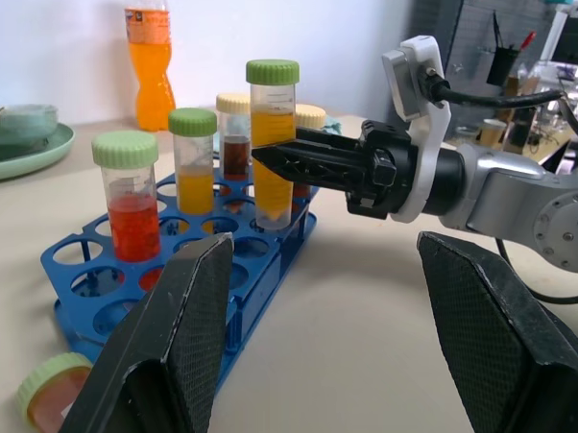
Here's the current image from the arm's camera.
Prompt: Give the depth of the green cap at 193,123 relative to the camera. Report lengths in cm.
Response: It's roughly 25.4 centimetres from the lens.

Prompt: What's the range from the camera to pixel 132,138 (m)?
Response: 0.211 metres, roughly.

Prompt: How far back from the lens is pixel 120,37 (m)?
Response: Pixel 120,37 sits about 0.594 metres away.

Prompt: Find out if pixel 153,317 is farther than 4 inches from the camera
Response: no

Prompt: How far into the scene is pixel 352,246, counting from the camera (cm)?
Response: Roughly 35.4 centimetres from the viewpoint.

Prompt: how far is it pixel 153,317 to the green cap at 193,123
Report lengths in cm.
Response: The distance is about 21.0 centimetres.

